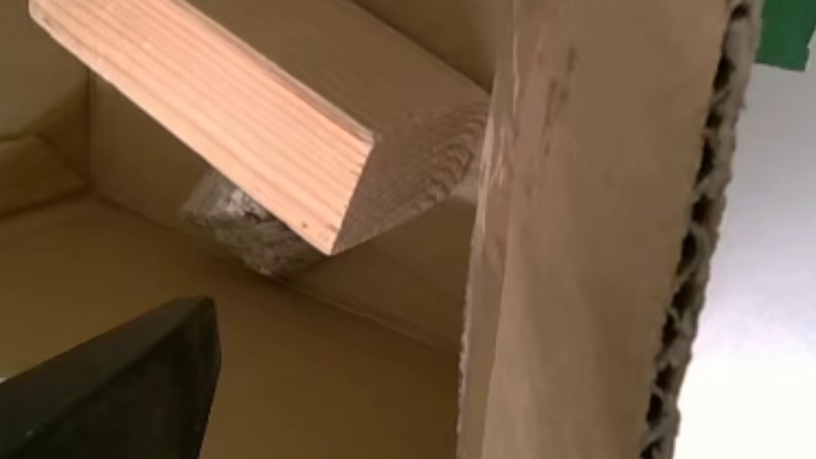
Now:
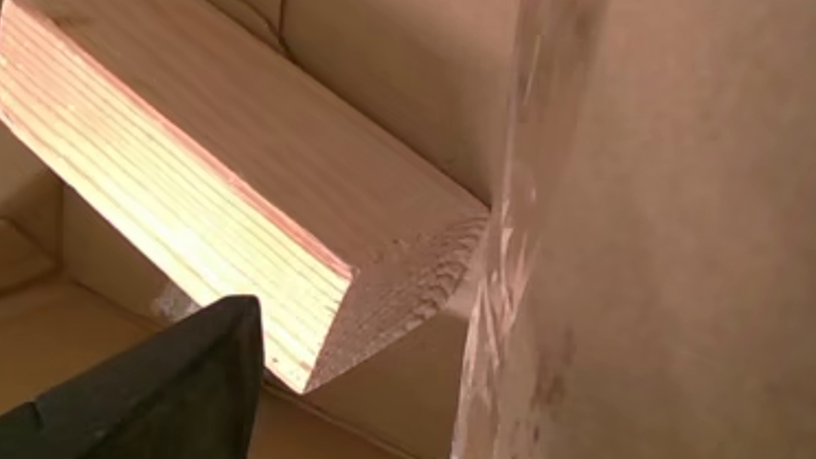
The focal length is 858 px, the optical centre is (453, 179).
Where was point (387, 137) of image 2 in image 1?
[397, 35]
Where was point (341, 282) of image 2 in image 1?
[363, 146]
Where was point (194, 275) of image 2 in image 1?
[228, 154]
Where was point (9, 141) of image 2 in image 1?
[45, 53]
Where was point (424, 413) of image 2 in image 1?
[436, 296]
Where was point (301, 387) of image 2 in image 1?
[329, 249]
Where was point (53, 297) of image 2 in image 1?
[83, 211]
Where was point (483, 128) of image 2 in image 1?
[486, 23]
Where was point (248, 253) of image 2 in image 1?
[278, 128]
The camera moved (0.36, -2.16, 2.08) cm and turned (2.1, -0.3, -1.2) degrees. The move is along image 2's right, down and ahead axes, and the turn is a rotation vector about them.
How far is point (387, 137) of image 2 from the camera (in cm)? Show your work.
Match in image 1: (397, 35)
Lens distortion: small
With the camera's turn undone = (397, 35) rotated by (-2.1, 0.3, 1.2) degrees = (404, 66)
Disparity in y = 66 - 137 = -71 px
Pixels from centre = 66 - 179 = -113 px
Depth = (focal length × move down - pixels from centre × move ahead) / disparity = (858 × (-2.16) - (-113) × 2.08) / (-71) = (-1853.28 - (-235.04)) / (-71) = -1618.24 / (-71) = 22.8 cm
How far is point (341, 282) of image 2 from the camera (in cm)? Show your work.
Match in image 1: (363, 146)
Lens distortion: small
With the camera's turn undone = (363, 146) rotated by (-2.1, 0.3, 1.2) degrees = (368, 176)
Disparity in y = 176 - 282 = -106 px
Pixels from centre = 176 - 179 = -3 px
Depth = (focal length × move down - pixels from centre × move ahead) / disparity = (858 × (-2.16) - (-3) × 2.08) / (-106) = (-1853.28 - (-6.24)) / (-106) = -1847.04 / (-106) = 17.4 cm
